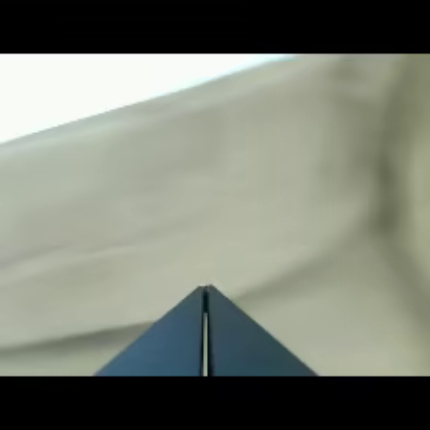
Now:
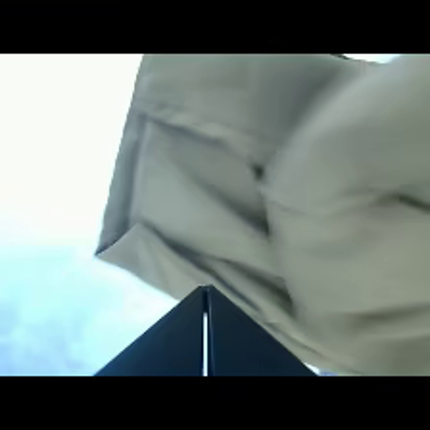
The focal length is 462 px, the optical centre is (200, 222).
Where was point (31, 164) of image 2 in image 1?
out of view
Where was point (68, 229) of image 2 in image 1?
out of view
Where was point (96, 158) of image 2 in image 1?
out of view
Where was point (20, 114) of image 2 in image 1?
out of view
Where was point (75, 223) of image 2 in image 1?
out of view
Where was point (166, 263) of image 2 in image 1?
out of view
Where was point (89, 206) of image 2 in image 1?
out of view
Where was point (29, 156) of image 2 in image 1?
out of view
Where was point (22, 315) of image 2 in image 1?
out of view
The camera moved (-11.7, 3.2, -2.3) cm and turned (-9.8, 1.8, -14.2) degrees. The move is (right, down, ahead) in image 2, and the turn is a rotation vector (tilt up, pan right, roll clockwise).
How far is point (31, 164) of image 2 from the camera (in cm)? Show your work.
In image 1: out of view, so can't triangulate
Estimated depth: about 35.9 cm
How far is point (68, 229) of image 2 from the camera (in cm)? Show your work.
In image 1: out of view, so can't triangulate
Estimated depth: about 36.3 cm
